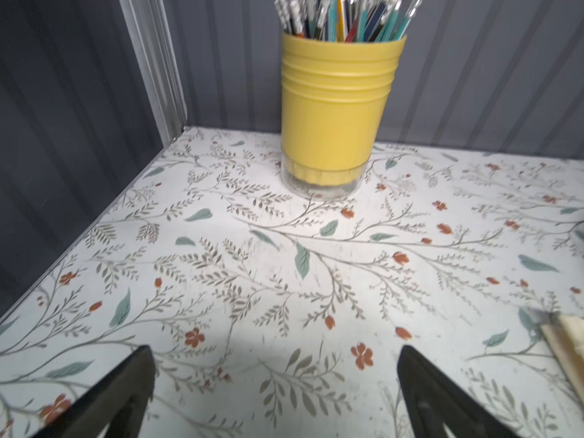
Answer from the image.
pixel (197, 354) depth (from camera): 17.9 cm
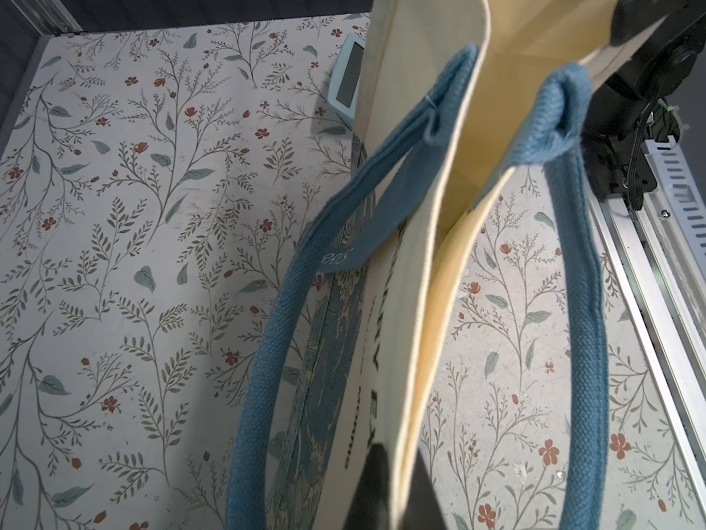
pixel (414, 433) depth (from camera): 7.2 cm
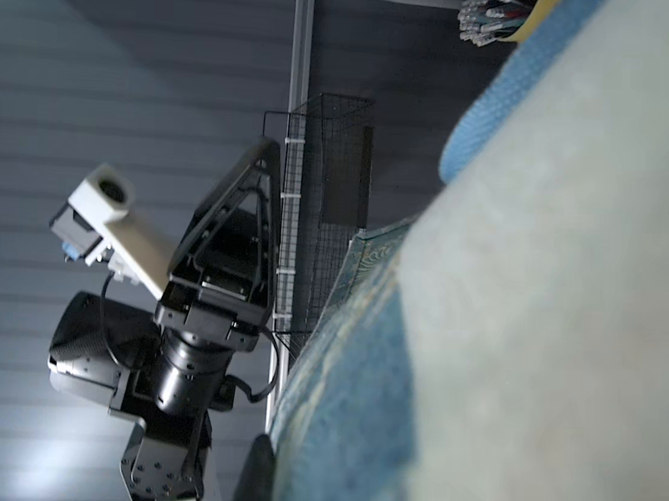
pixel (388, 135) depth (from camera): 73.5 cm
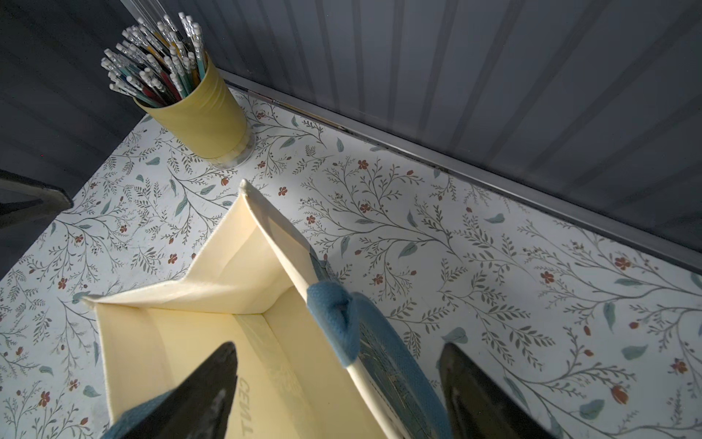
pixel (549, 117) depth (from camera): 29.9 cm
